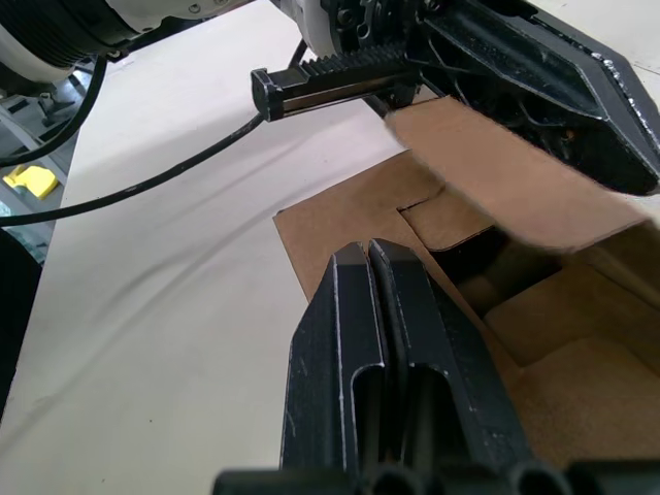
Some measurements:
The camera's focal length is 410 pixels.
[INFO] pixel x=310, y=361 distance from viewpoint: 6.3 cm
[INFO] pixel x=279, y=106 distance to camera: 11.0 cm
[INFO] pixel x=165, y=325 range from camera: 20.7 cm
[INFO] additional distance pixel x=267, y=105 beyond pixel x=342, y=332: 4.6 cm
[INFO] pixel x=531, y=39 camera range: 8.6 cm
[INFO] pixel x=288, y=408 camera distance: 6.1 cm
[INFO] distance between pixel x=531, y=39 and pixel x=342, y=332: 7.6 cm
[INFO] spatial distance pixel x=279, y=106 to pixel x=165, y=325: 14.4 cm
